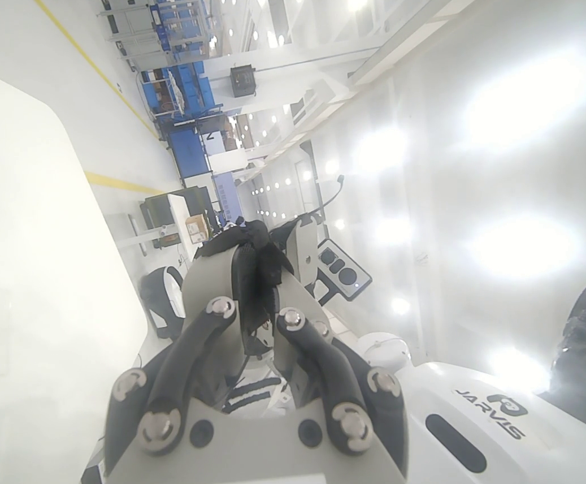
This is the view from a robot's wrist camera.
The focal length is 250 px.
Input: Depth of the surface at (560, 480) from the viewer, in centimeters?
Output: The surface at (560, 480) sits about 26.1 centimeters away.
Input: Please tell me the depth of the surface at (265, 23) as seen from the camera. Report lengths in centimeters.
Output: Depth: 693.0 centimeters.
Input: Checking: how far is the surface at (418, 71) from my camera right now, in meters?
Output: Somewhere near 5.933 meters.
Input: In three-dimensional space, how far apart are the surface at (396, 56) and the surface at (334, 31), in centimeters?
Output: Looks like 183.1 centimeters.
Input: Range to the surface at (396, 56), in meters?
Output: Around 6.116 meters.
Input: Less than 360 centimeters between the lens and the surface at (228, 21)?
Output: No.
